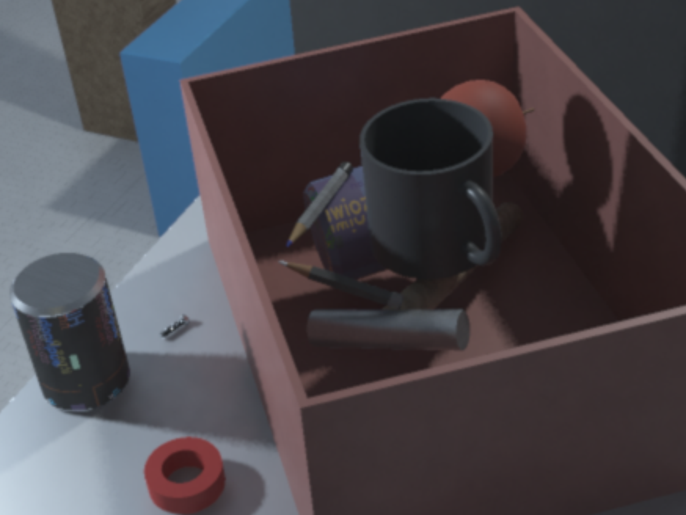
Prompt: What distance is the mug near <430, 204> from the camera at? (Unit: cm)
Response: 75.7 cm

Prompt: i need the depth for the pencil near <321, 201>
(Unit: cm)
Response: 85.1 cm

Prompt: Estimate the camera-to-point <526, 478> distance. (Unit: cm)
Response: 72.1 cm

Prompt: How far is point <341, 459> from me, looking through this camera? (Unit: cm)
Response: 66.0 cm

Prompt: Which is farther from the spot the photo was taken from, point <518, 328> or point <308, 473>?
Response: Point <518, 328>

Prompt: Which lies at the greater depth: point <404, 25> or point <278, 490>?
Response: Point <404, 25>

